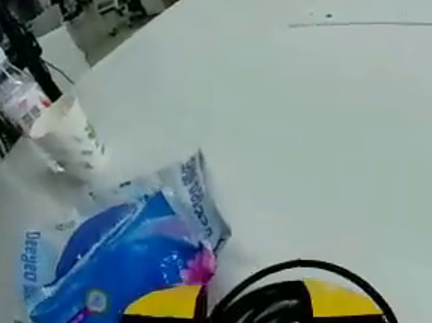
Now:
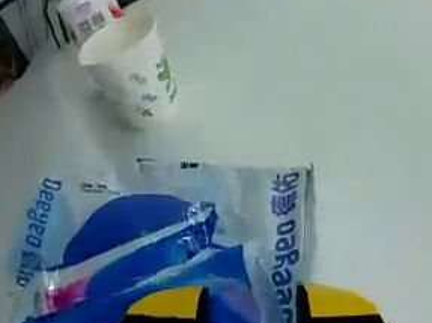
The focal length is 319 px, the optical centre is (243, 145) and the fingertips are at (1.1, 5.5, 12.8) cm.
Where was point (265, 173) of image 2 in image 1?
[175, 166]
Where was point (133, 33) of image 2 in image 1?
[64, 107]
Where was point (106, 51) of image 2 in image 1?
[49, 124]
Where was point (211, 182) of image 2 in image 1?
[142, 185]
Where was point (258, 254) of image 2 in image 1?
[185, 218]
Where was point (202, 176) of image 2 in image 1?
[135, 185]
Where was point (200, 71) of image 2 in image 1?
[123, 130]
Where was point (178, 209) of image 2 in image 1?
[127, 209]
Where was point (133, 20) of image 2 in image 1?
[61, 101]
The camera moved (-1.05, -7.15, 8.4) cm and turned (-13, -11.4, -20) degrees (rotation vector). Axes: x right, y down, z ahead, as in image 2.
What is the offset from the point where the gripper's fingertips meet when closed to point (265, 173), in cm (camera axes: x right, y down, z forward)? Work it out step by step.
Same point in image 1: (175, 166)
Lens distortion: small
Corrected for the turn = (175, 166) rotated by (13, 11.4, 20) degrees = (247, 81)
Shift in y = 81 - 173 = -92 px
Pixels from centre = 81 - 145 = -64 px
Depth = (focal length * move down - pixels from centre * move ahead) / shift = (319 * (-7.15) - (-64) * 8.4) / (-92) = (-2280.85 - (-537.6)) / (-92) = -1743.25 / (-92) = 18.9 cm
Right of the camera = (x - centre x) * depth / focal length = (265 - 243) * 18.9 / 319 = 1.3 cm
Down from the camera = (y - centre y) * depth / focal length = (173 - 145) * 18.9 / 319 = 1.7 cm
Offset = (right, down, depth) - fingertips = (1.3, 1.7, 18.9) - (1.1, 5.5, 12.8) = (0.2, -3.8, 6.1) cm
Between the fingers? no
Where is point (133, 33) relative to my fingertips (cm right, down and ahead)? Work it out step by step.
Same point in image 1: (64, 107)
Lens distortion: too large to triangulate
Depth by eye: about 24.2 cm
Right of the camera: about -9.1 cm
Down from the camera: about -9.3 cm
Offset = (right, down, depth) - fingertips = (-9.1, -9.3, 24.2) - (1.1, 5.5, 12.8) = (-10.2, -14.8, 11.4) cm
Between the fingers? no
